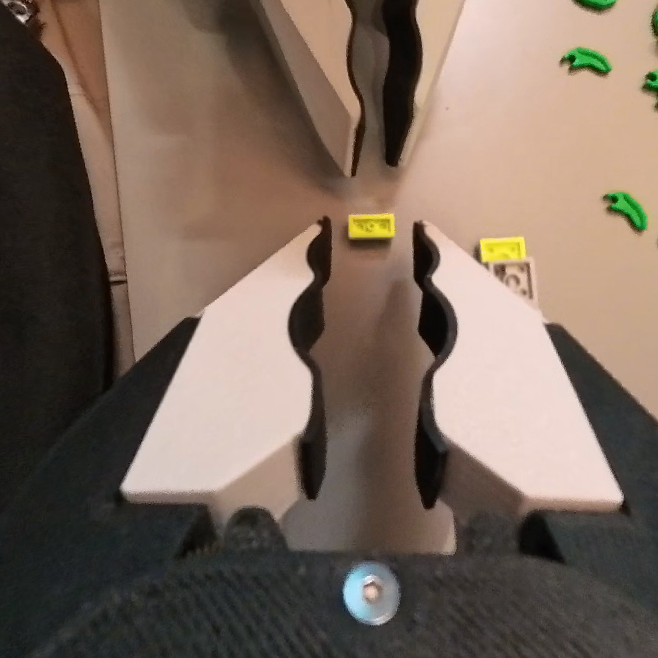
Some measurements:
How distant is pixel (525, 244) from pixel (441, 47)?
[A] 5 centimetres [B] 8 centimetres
B
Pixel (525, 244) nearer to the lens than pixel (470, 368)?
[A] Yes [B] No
B
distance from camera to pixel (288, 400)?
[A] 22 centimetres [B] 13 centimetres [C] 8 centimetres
C
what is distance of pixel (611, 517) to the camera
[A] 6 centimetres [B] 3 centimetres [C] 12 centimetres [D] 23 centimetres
A
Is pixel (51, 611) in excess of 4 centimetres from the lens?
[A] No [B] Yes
B
